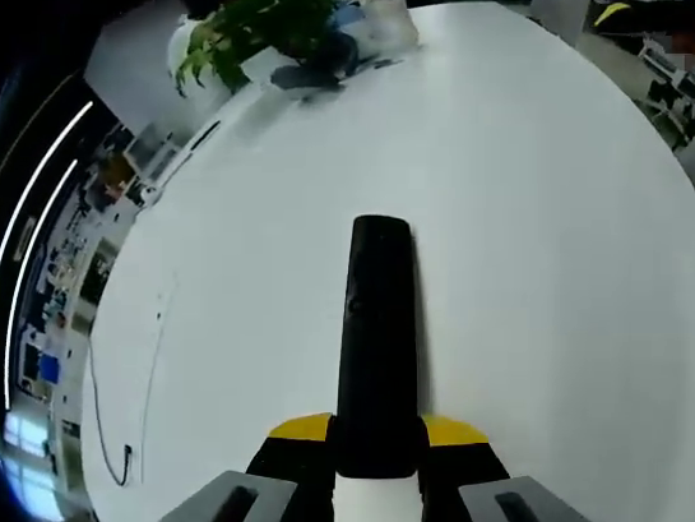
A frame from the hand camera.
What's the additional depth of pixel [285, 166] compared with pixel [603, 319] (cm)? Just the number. 21.1
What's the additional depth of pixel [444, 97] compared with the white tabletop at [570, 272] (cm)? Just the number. 13.9
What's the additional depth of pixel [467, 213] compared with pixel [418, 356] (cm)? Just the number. 3.1
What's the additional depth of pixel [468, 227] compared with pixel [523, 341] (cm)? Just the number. 4.9
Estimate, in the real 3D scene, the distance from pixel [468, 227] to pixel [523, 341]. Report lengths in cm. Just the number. 8.2
